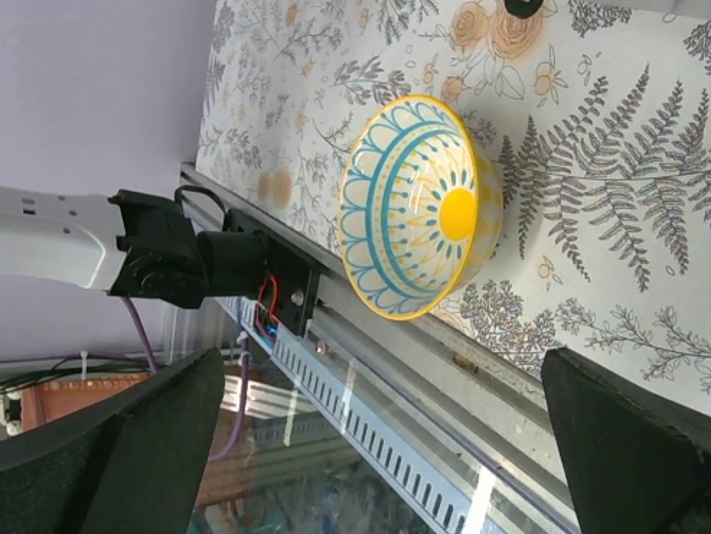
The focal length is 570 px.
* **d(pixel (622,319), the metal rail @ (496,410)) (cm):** 9.6
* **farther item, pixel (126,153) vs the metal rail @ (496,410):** pixel (126,153)
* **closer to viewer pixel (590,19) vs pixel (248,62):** pixel (590,19)
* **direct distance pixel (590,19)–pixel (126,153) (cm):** 63.6
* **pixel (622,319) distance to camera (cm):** 25.8
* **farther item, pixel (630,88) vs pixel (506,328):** pixel (506,328)
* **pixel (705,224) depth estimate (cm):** 22.9
